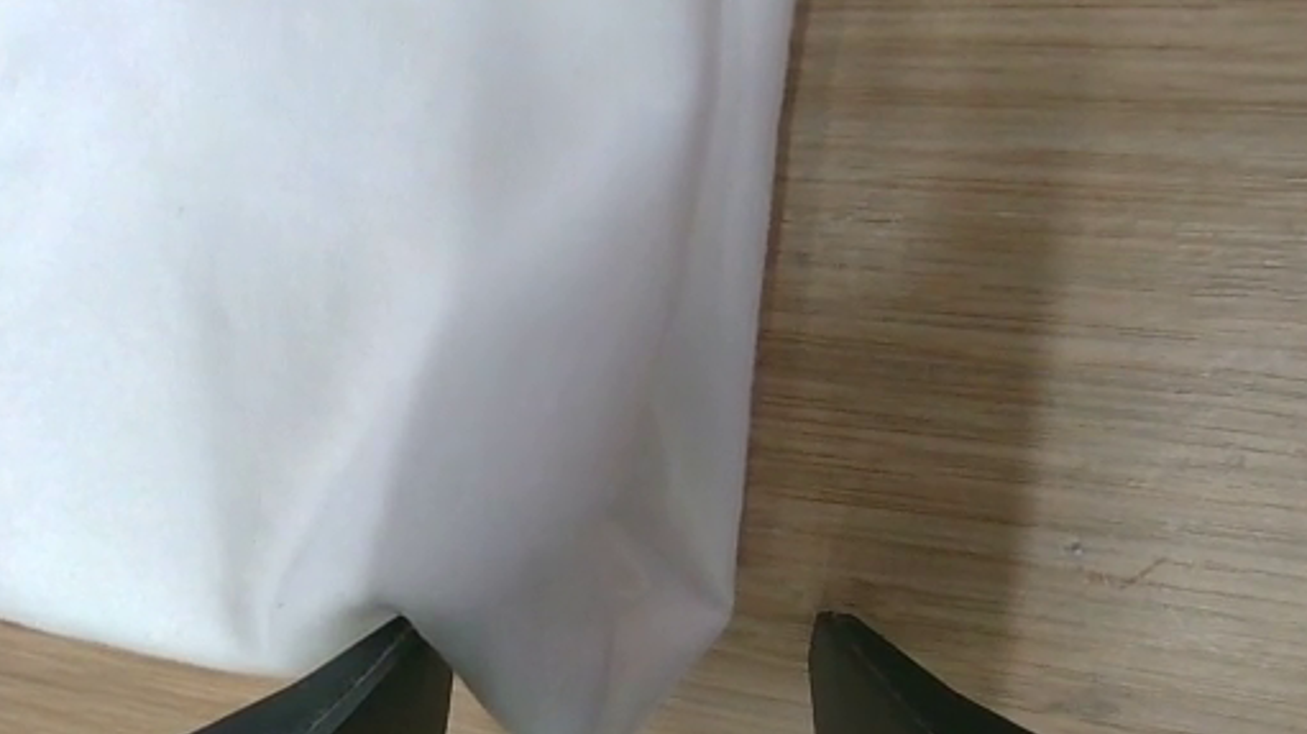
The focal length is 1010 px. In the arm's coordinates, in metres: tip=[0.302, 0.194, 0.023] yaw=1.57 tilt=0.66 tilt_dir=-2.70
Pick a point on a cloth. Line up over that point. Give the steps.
Cloth: at (295, 257)
Going straight down, the gripper lands at: (624, 639)
Offset right in the image ≈ -0.041 m
Offset up in the image ≈ 0.055 m
Image right, in the arm's axes = (cos(yaw), sin(yaw)) = (cos(1.57), sin(1.57)) = (0.001, 1.000)
Image up, in the arm's axes = (-sin(yaw), cos(yaw)) = (-1.000, 0.001)
Move = offset right × image right + offset up × image up = -0.041 × (0.001, 1.000) + 0.055 × (-1.000, 0.001) = (-0.055, -0.041) m
Goal = tip + move = (0.302, 0.194) + (-0.055, -0.041) = (0.247, 0.153) m
Length of the move = √((-0.055)² + (-0.041)²) = 0.069 m
Lined up to begin with (within 0.02 m)? 0.069 ≥ 0.02, so no
